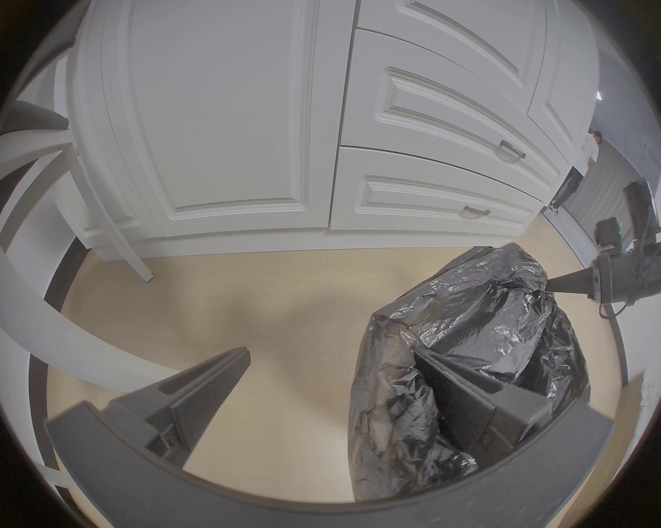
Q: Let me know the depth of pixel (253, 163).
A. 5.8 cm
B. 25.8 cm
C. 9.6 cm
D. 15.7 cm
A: B. 25.8 cm
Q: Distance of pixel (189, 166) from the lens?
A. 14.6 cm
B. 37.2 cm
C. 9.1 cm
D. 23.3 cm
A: D. 23.3 cm
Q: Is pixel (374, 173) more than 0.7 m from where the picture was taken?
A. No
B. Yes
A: A. No
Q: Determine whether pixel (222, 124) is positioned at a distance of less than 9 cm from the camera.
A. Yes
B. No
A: B. No
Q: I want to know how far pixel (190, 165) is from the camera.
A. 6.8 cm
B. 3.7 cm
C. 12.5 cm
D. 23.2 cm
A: D. 23.2 cm
